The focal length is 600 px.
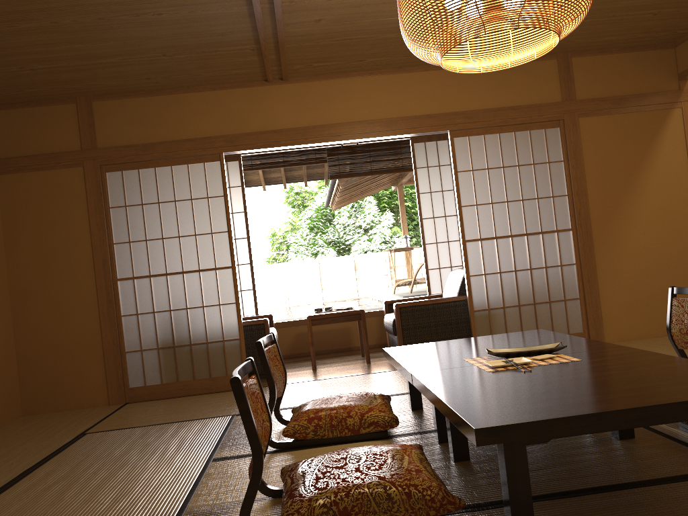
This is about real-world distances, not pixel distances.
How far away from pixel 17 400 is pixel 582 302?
4.68 meters

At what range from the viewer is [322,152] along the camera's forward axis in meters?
6.68

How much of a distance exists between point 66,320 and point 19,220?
887mm

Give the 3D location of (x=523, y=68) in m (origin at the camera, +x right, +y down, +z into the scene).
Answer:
(1.52, -1.71, 5.05)

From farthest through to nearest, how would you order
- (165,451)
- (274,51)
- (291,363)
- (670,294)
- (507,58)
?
(291,363) → (274,51) → (670,294) → (165,451) → (507,58)

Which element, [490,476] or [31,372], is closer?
[490,476]

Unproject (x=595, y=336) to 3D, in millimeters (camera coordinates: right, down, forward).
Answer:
(2127, 567, 5036)

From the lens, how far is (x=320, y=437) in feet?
9.59

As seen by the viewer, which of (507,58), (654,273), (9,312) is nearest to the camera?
(507,58)

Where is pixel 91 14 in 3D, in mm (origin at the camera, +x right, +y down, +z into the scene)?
(-1474, -1489, 3472)

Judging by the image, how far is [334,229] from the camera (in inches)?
706

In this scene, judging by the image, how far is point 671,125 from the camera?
16.8ft

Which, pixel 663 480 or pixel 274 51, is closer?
pixel 663 480

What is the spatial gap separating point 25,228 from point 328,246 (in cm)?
1198

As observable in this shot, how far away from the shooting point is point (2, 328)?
4.59 meters

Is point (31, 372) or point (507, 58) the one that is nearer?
point (507, 58)

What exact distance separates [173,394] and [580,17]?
3.94 m

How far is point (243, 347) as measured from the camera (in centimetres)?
488

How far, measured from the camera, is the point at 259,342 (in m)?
2.96

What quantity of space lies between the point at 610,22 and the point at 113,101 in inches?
155

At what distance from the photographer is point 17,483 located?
2.88m

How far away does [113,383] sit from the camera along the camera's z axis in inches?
188

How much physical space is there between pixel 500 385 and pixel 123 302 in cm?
715
